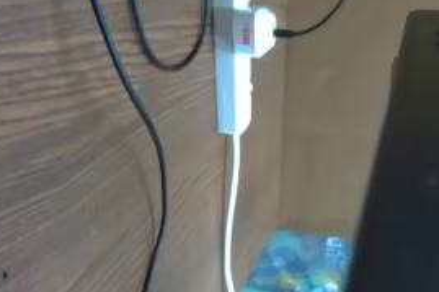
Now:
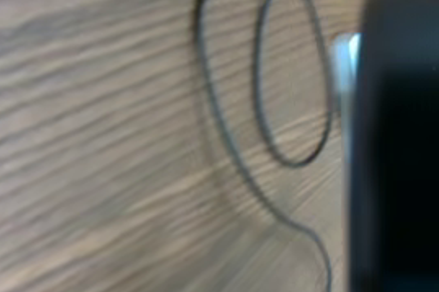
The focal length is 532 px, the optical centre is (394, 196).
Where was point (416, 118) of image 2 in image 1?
moved
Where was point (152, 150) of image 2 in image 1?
out of view
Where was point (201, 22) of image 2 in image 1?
out of view
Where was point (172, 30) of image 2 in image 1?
out of view
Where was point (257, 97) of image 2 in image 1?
out of view
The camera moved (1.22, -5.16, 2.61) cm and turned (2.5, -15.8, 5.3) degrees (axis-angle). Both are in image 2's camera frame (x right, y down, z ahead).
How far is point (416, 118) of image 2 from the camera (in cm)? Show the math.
Match in image 1: it moved, so can't triangulate
Depth by eye: about 4.5 cm
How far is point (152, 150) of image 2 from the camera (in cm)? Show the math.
Match in image 1: out of view, so can't triangulate
Depth by eye: about 30.7 cm
